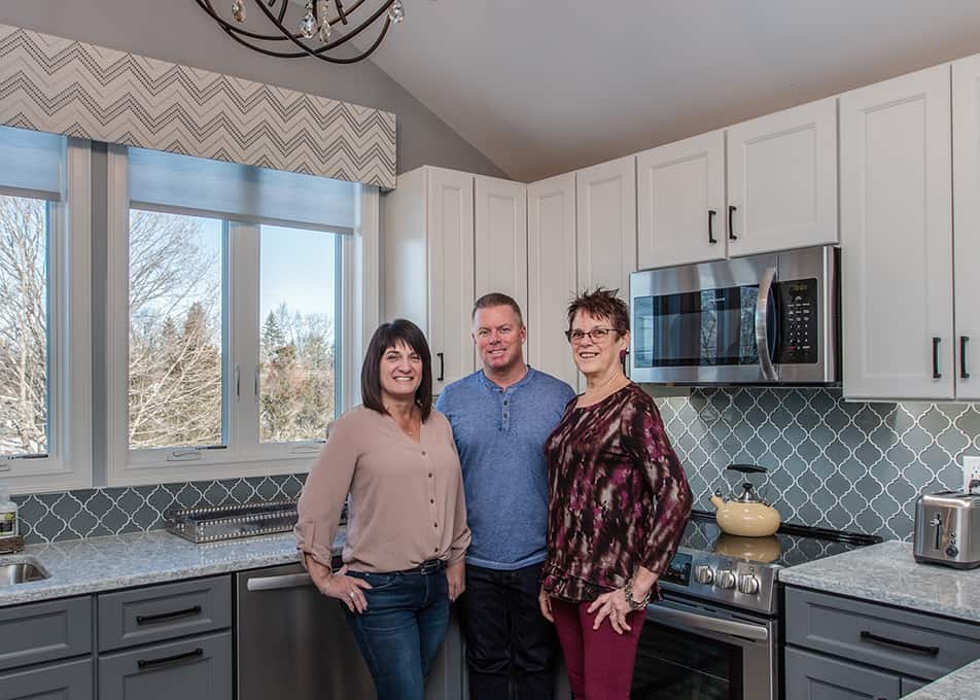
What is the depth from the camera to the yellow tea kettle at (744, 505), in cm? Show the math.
Opposite edges: (744, 464), (744, 537)
Real size across the view: about 23.5 cm
Size in pixels = 537 - 464 = 73 px
Focal length: about 820 px
Depth = focal length * real size / size in pixels = 820 * 23.5 / 73 = 264.0 cm
